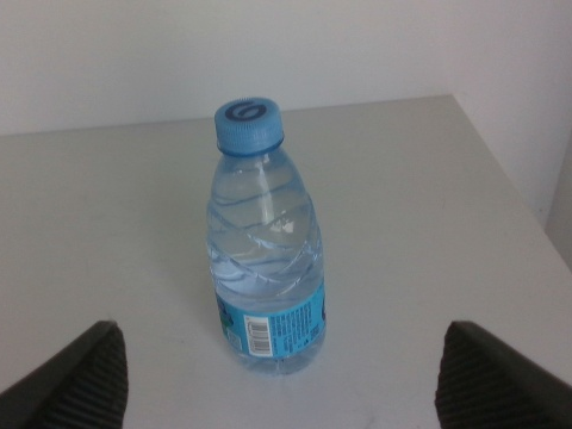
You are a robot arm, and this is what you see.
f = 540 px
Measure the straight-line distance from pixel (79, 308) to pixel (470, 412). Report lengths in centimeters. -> 33.1 cm.
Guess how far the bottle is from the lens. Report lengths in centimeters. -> 26.4 cm.
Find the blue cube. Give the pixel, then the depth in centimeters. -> No blue cube in this image.
